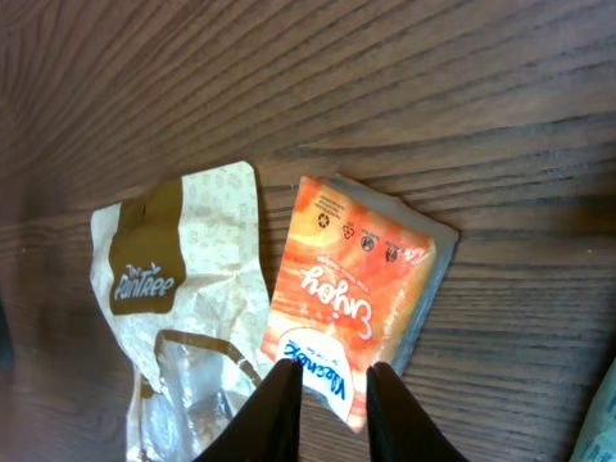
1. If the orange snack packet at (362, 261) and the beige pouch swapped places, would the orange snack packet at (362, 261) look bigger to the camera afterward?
No.
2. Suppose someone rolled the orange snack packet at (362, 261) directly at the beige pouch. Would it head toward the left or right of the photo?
Left.
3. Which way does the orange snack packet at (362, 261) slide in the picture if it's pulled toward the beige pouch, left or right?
Left.
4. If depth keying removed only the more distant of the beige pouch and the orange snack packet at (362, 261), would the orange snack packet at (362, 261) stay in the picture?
Yes.
